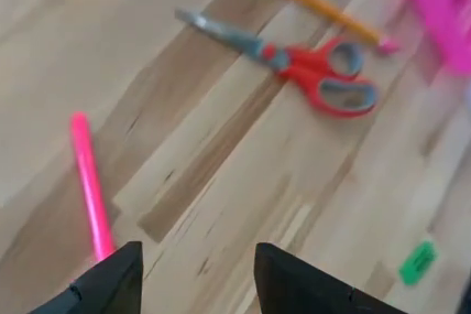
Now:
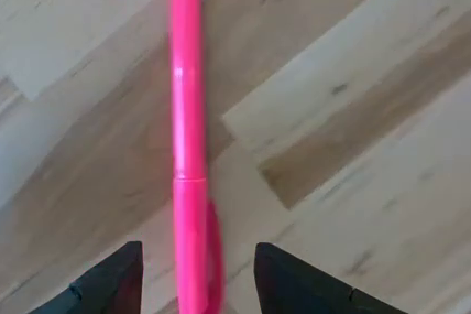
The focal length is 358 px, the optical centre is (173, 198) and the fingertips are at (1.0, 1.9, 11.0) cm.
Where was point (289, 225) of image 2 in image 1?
[161, 253]
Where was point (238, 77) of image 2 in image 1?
[117, 177]
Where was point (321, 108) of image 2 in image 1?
[163, 187]
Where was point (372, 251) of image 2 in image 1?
[209, 257]
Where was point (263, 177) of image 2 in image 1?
[141, 228]
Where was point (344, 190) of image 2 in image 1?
[184, 227]
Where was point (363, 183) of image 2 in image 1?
[194, 221]
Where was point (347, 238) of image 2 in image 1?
[193, 253]
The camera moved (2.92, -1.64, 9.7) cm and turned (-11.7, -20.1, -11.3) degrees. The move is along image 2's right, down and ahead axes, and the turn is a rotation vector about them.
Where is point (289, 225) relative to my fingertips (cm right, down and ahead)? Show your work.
Same point in image 1: (161, 253)
Lens distortion: small
Corrected for the turn = (161, 253) rotated by (11.7, 20.1, 11.3) degrees = (286, 189)
Parallax in y = 189 - 225 = -36 px
Pixels from centre = 189 - 198 = -9 px
Depth = (focal length * move down - pixels from centre * move ahead) / parallax = (358 * (-1.64) - (-9) * 9.7) / (-36) = (-587.12 - (-87.3)) / (-36) = -499.82 / (-36) = 13.9 cm
Right of the camera = (x - centre x) * depth / focal length = (289 - 173) * 13.9 / 358 = 4.5 cm
Down from the camera = (y - centre y) * depth / focal length = (225 - 198) * 13.9 / 358 = 1.0 cm
From the fingertips = (right, down, depth) - fingertips = (4.5, 1.0, 13.9) - (1.0, 1.9, 11.0) = (3.5, -0.9, 2.9) cm
Between the fingers? no
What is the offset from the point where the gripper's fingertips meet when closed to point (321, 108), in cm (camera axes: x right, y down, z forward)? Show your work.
Same point in image 1: (163, 187)
Lens distortion: small
Corrected for the turn = (163, 187) rotated by (11.7, 20.1, 11.3) degrees = (304, 121)
Parallax in x = 304 - 321 = -17 px
Pixels from centre = 304 - 173 = 131 px
Depth = (focal length * move right - pixels from centre * move ahead) / parallax = (358 * 2.92 - 131 * 9.7) / (-17) = (1045.36 - 1270.7) / (-17) = -225.34 / (-17) = 13.3 cm
Right of the camera = (x - centre x) * depth / focal length = (321 - 173) * 13.3 / 358 = 5.5 cm
Down from the camera = (y - centre y) * depth / focal length = (108 - 198) * 13.3 / 358 = -3.3 cm
From the fingertips = (right, down, depth) - fingertips = (5.5, -3.3, 13.3) - (1.0, 1.9, 11.0) = (4.5, -5.2, 2.3) cm
Between the fingers? no
